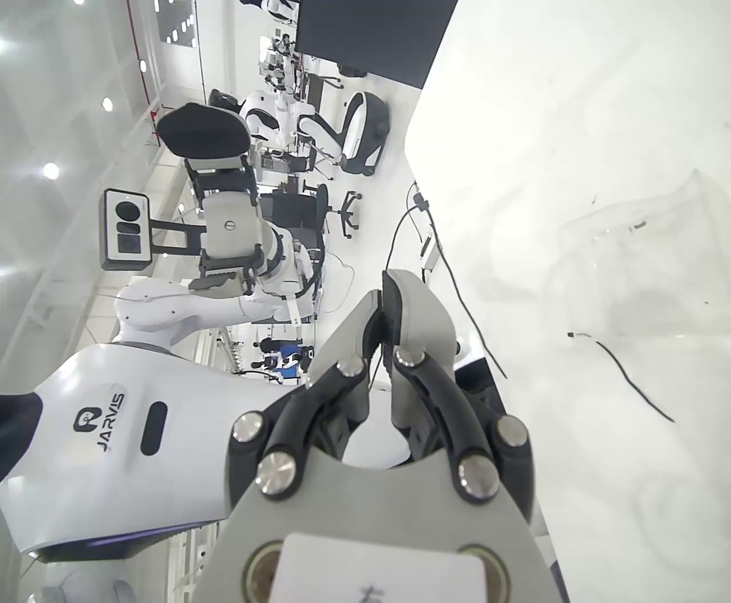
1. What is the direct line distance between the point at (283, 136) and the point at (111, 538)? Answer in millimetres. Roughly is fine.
2467 millimeters.
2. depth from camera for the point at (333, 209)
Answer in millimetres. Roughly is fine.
3604 millimeters.
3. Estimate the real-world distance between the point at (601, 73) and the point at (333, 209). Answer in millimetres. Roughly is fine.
3573 millimeters.
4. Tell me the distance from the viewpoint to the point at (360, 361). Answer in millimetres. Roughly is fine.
84 millimeters.
